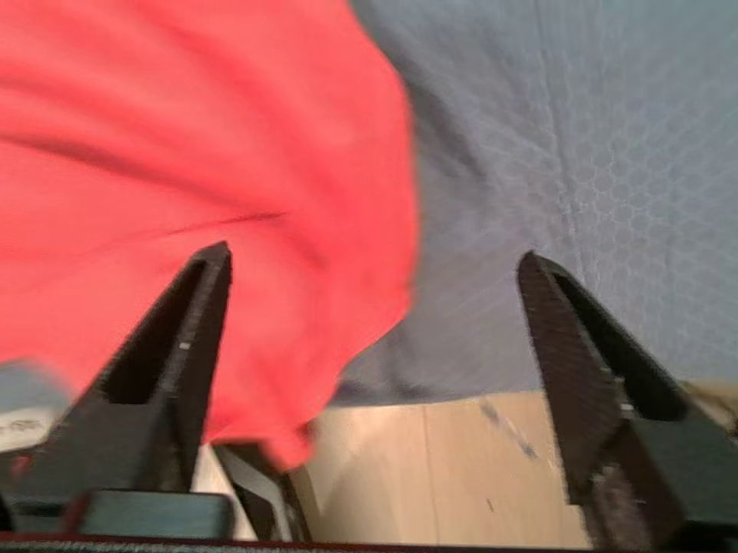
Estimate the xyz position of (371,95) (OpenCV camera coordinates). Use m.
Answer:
(0.000, -0.065, 0.179)

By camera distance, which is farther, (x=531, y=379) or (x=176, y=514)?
(x=531, y=379)

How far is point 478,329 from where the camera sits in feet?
0.698

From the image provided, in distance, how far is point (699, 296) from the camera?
0.204 metres

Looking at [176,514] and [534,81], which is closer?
[176,514]

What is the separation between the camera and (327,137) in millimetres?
190

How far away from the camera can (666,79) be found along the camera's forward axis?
18.3 centimetres

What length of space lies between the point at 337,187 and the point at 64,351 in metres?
0.140

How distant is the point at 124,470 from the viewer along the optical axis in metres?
0.066

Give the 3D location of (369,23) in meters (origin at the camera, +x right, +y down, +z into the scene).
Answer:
(0.000, -0.096, 0.187)

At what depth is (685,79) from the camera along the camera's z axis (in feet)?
0.598

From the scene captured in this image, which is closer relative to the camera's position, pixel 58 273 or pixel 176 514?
pixel 176 514

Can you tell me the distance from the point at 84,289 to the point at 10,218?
0.040m

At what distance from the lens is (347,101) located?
0.183 metres

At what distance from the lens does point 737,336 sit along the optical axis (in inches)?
8.47

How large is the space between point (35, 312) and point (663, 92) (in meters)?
0.262

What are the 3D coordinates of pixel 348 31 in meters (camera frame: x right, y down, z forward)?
(-0.008, -0.085, 0.171)

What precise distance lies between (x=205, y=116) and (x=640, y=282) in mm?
182

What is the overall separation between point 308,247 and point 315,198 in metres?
0.020

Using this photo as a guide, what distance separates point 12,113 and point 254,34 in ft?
0.325

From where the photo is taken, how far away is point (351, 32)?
0.171 metres
